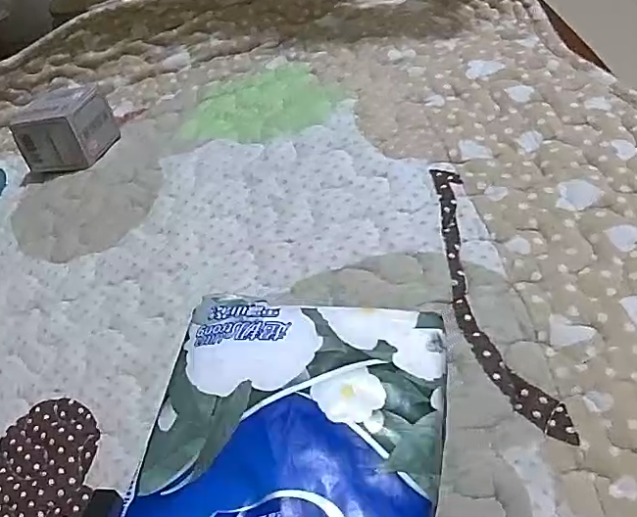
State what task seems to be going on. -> Possibly picking up a plastic-wrapped pack
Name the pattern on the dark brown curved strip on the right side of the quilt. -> Light polka dots
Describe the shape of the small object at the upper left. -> It is a small box, roughly cube-shaped.
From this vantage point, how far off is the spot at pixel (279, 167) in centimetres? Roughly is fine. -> 26
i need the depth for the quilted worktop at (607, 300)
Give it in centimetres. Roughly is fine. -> 17
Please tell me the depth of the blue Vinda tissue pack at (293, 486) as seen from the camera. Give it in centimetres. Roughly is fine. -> 9
